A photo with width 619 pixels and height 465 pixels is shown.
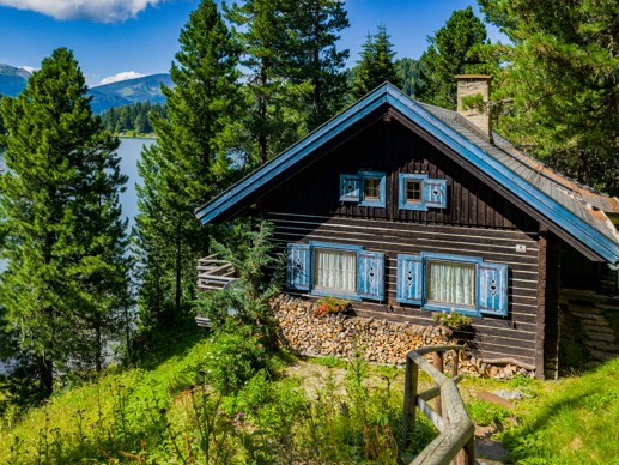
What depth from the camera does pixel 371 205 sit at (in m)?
13.8

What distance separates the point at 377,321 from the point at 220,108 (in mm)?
14512

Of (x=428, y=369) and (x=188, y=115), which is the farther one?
(x=188, y=115)

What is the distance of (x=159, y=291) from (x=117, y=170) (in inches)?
348

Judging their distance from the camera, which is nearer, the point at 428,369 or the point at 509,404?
the point at 428,369

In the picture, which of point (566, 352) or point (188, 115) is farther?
point (188, 115)

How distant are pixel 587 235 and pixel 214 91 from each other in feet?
58.4

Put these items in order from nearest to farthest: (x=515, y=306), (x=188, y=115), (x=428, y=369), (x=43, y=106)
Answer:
(x=428, y=369) → (x=515, y=306) → (x=43, y=106) → (x=188, y=115)

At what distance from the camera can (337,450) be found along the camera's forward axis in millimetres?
5581

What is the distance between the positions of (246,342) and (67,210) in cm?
1075

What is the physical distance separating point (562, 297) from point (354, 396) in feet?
45.3

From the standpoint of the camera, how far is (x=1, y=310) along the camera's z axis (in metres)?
20.4

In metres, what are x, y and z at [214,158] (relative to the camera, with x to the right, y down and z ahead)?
(-4.73, -3.67, 24.67)

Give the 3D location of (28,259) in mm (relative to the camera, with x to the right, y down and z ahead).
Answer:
(-10725, 1032, 18387)

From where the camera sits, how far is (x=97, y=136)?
19387 millimetres

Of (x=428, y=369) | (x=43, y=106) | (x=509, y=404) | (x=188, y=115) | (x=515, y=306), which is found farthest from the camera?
(x=188, y=115)

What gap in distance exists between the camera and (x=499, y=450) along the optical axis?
771 cm

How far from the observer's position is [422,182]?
13233 mm

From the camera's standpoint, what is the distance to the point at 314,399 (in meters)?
9.74

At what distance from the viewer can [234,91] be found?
79.0 feet

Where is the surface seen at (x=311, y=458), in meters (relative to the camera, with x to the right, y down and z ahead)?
(0.01, 2.55, 5.79)

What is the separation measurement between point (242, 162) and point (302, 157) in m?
14.6

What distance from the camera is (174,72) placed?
23.9 metres
